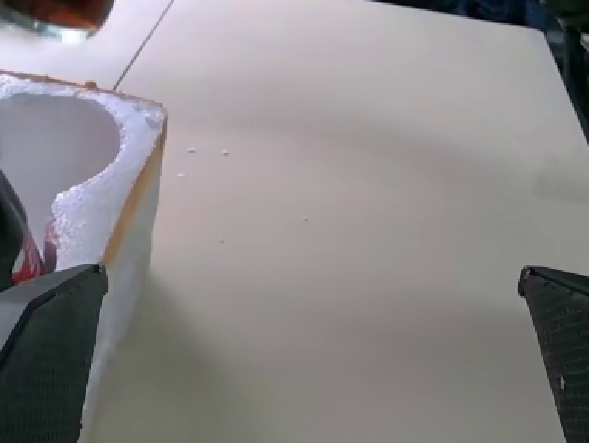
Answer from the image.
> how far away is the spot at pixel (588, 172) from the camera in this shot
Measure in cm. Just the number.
49.3
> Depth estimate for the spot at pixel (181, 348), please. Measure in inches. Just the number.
12.1
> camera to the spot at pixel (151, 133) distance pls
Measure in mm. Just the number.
267
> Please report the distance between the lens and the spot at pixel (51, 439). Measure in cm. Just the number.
7.5
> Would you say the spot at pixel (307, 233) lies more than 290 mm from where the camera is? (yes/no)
yes
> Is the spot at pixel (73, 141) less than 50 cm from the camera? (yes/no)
yes
